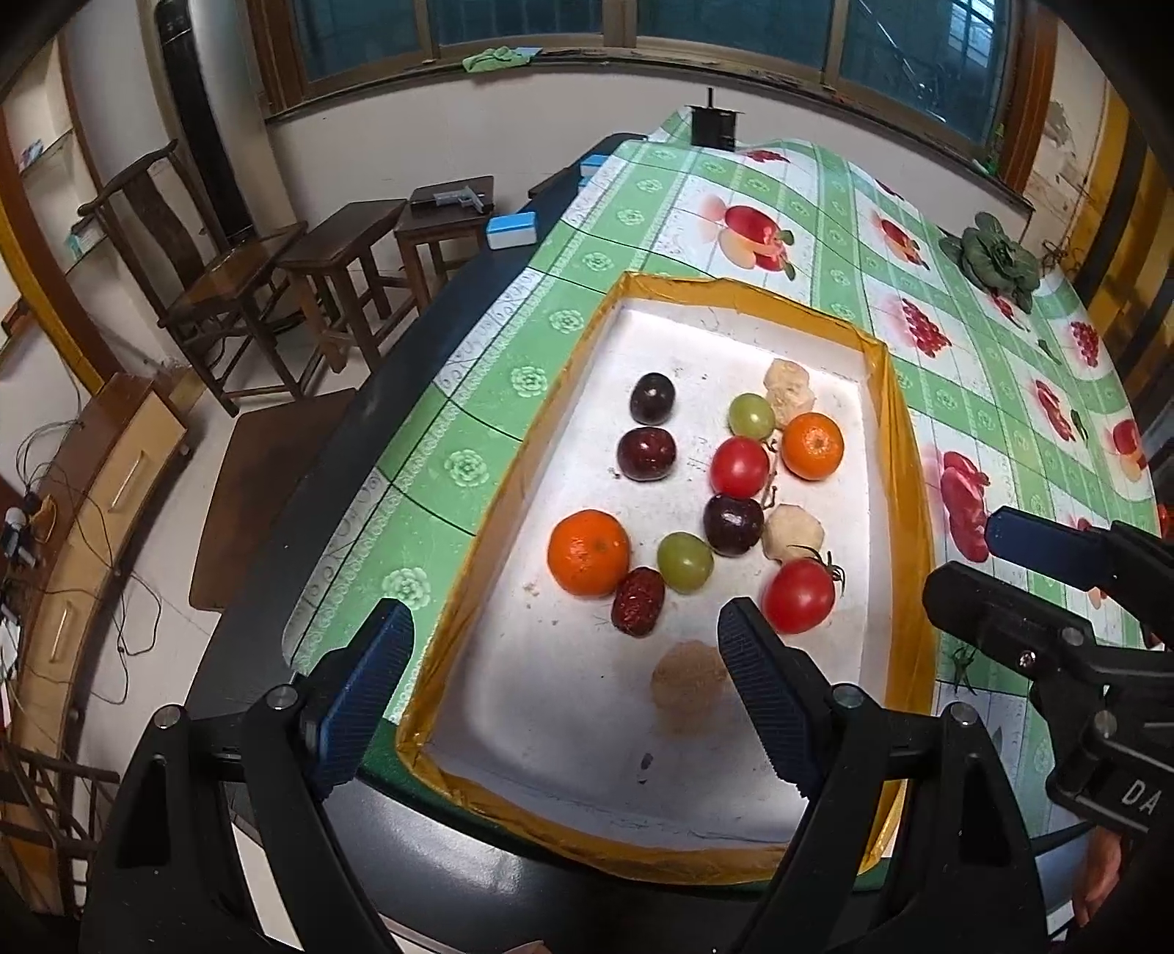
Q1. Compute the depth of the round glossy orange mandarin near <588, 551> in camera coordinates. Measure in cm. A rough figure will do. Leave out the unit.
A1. 18

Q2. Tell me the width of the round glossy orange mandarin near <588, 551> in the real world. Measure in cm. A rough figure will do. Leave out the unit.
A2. 3

